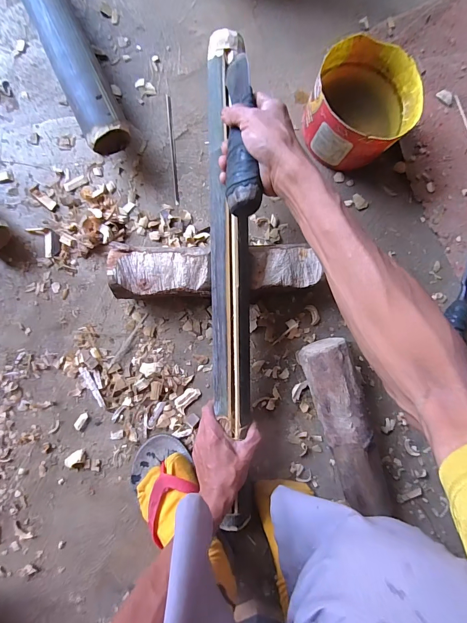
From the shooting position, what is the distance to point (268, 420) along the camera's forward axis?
20.65 inches

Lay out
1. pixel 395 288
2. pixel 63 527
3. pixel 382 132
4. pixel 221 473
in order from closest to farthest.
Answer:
pixel 395 288
pixel 221 473
pixel 63 527
pixel 382 132

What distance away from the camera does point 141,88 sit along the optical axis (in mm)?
526

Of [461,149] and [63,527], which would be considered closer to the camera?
[63,527]

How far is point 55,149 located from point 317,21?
481 millimetres

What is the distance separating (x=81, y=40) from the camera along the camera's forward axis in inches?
17.92

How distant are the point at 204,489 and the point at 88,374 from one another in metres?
0.24

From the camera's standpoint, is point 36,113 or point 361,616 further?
point 36,113

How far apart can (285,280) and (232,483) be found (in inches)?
11.06

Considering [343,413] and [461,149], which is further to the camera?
[461,149]

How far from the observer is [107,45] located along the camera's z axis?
0.52 m

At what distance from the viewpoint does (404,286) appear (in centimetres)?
26.6

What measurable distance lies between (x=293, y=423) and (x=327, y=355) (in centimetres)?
13.4

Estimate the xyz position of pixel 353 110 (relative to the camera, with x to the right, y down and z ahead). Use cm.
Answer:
(19.3, -32.4, 53.6)

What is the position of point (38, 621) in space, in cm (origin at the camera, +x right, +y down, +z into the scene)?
(-28.4, 45.1, 48.6)

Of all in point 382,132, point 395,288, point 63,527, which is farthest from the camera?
point 382,132

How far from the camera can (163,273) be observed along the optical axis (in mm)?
463

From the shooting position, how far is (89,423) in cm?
50.5

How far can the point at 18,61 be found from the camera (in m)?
0.51

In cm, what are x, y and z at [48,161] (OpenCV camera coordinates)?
(-28.3, -23.0, 51.0)

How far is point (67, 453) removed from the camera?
0.50 metres

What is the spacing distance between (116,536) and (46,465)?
14.8 cm

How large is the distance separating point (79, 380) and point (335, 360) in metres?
0.38
